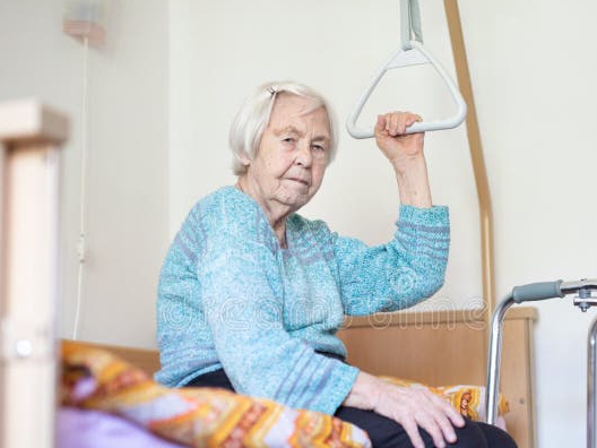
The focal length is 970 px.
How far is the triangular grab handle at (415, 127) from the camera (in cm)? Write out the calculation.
Endpoints: (350, 115), (466, 115)
Actual span ≈ 21.7 cm
Span in the image = 466 - 350 = 116 px
Distance from the camera = focal length · actual span / span in the image = 970 · 21.7 / 116 = 181.5 cm
